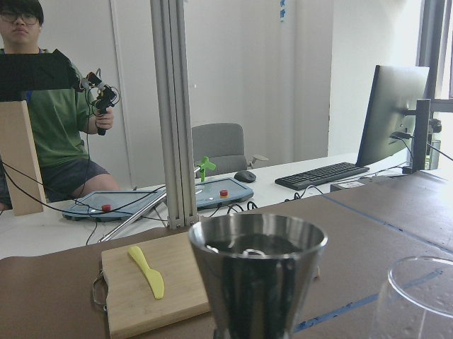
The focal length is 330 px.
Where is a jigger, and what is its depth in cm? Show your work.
Pixel: (252, 286)
Edge pixels: (202, 276), (312, 276)
Apparent span = 312 - 202 = 110 px
Real span ≈ 6.4 cm
Distance = focal length × real span / apparent span = 330 × 6.4 / 110 = 19.2 cm
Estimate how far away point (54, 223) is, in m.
1.071
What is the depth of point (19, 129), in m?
1.115
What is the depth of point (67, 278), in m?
0.572
